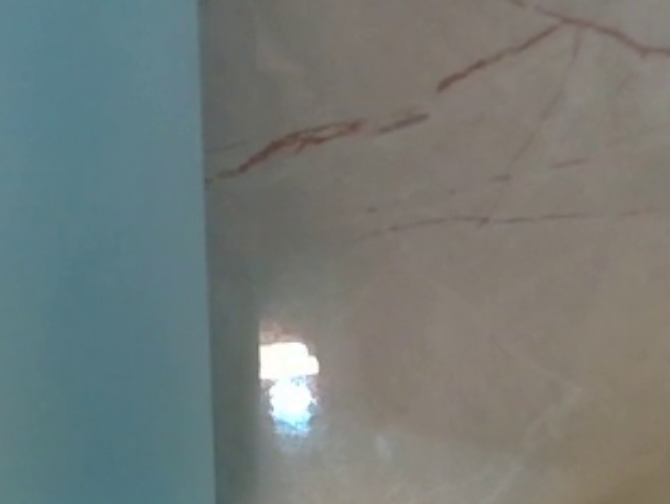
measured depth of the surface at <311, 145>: 7 cm
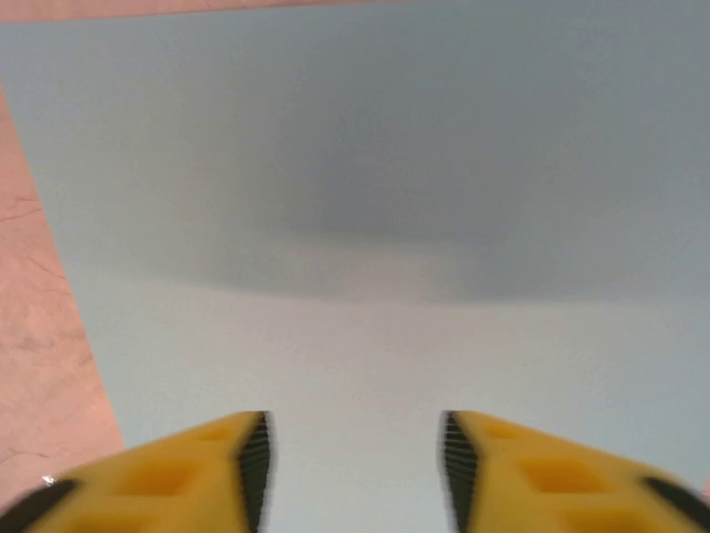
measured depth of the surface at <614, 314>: 11 cm
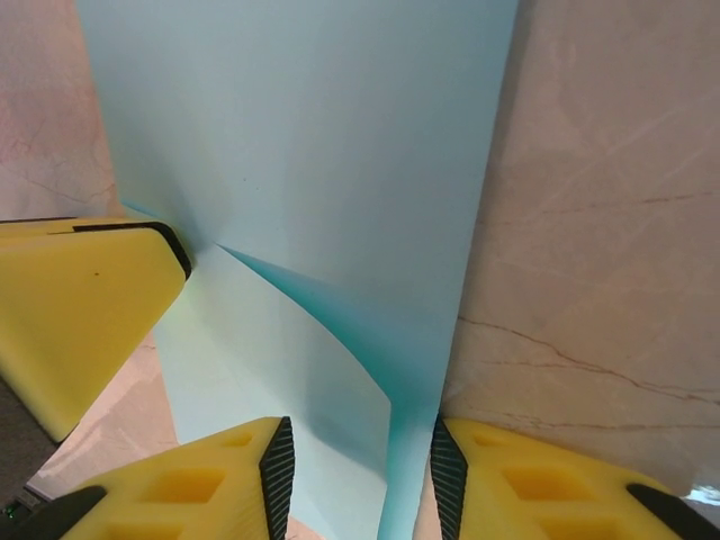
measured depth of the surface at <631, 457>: 7 cm
